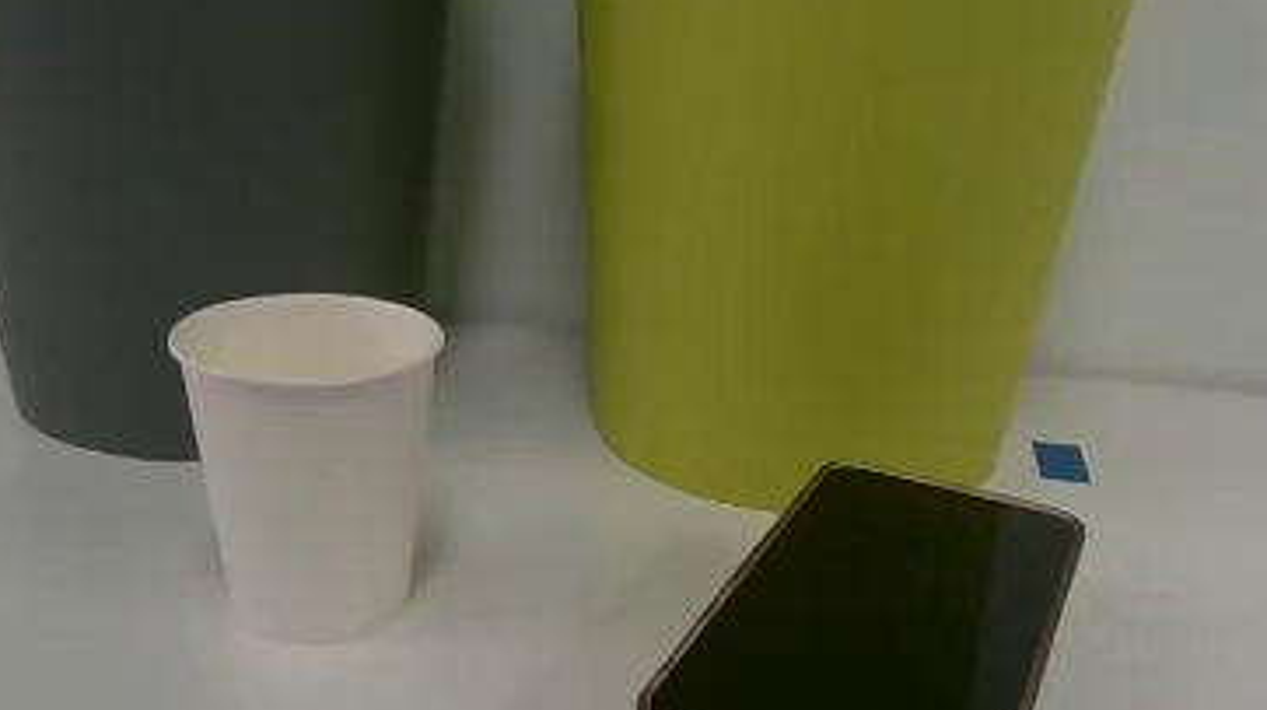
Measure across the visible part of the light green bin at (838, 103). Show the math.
True span ≈ 16.5 cm
Opposite edges: (586, 129), (1090, 129)
Span in the image = 1090 − 586 = 504 px
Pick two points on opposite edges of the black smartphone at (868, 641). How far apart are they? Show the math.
True span ≈ 7.9 cm
Opposite edges: (720, 596), (1035, 693)
Span in the image = √((1035 − 720)² + (693 − 596)²) = 330 px
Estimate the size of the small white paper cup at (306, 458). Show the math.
True span ≈ 10.0 cm
Opposite edges: (306, 295), (306, 641)
Span in the image = 641 − 295 = 346 px
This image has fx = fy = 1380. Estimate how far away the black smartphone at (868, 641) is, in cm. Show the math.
Depth = focal length × true span ÷ span in the image = 1380 × 7.9 ÷ 330 = 33.0 cm
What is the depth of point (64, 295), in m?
0.460
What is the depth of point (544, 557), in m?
0.442
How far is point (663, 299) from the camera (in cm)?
46.3
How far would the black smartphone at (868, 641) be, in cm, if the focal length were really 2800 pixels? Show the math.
Depth = focal length × true span ÷ span in the image = 2800 × 7.9 ÷ 330 = 67.0 cm
